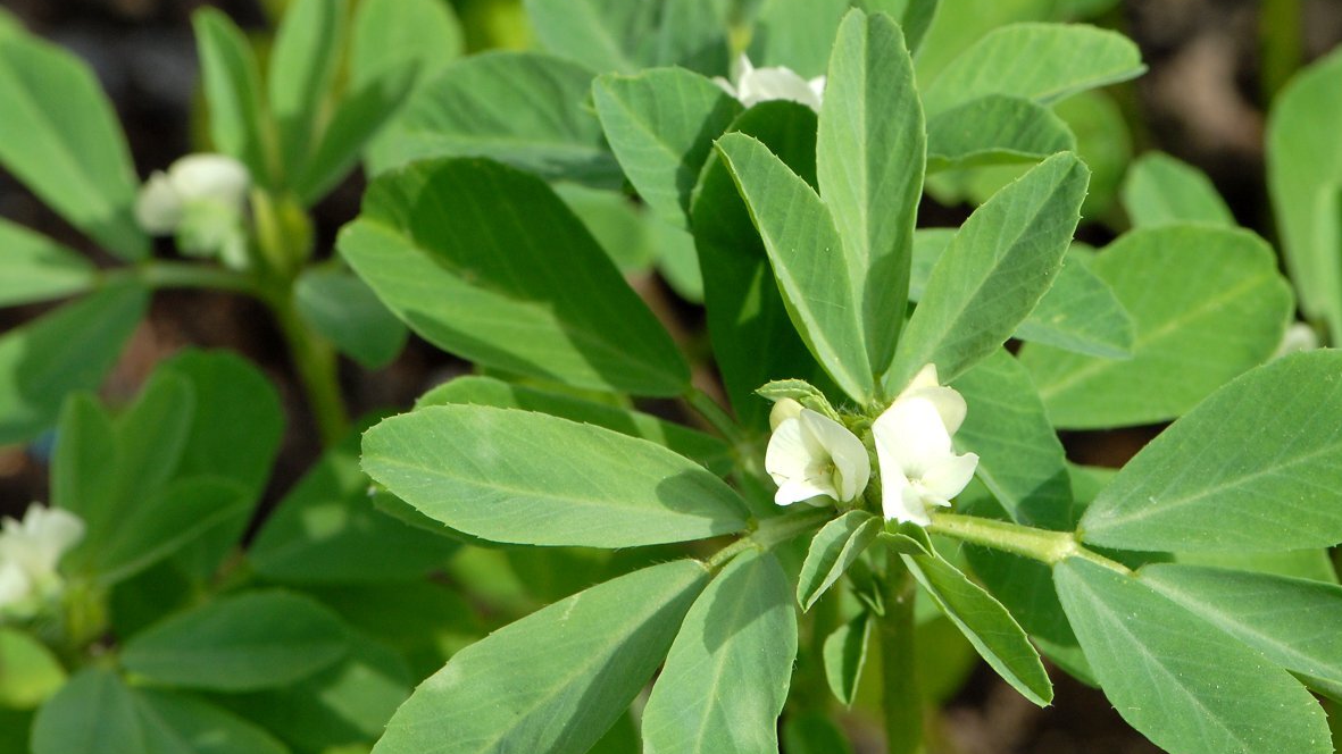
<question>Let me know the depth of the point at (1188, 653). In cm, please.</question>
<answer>Around 18.3 cm</answer>
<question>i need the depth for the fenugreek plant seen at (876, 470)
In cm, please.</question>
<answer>Around 17.9 cm</answer>
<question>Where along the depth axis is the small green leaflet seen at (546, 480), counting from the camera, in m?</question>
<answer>Around 0.183 m</answer>
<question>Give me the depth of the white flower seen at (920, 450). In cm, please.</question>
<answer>Around 17.6 cm</answer>
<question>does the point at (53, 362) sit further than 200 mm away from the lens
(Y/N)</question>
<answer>Y</answer>
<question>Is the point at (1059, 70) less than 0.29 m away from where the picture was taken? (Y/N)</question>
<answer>Y</answer>
